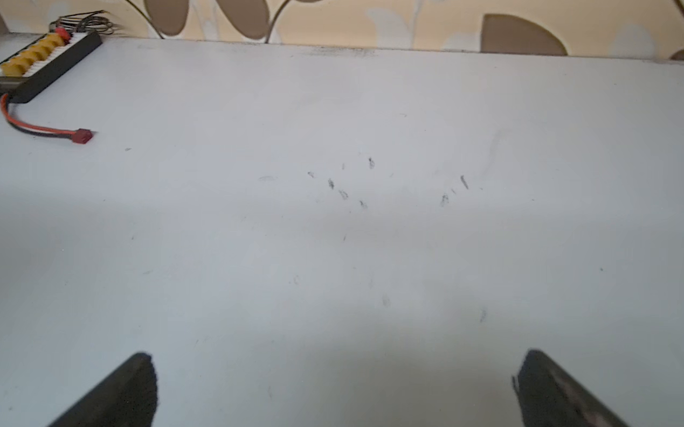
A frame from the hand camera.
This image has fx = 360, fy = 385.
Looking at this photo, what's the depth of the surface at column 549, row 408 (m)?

0.092 m

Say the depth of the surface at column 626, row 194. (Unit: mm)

266 mm

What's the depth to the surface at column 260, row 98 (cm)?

35.7 cm

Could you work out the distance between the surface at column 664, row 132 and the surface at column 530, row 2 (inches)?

7.6 in

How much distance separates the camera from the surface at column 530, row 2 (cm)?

40.0 cm

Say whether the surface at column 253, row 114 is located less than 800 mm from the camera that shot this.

yep

